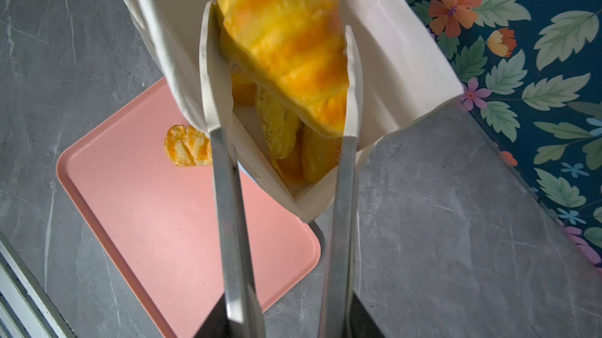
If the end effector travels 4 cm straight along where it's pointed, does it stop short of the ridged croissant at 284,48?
yes
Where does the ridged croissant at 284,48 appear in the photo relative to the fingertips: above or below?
above
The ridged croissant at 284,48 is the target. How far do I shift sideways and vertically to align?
right: 0.0 cm / up: 8.6 cm
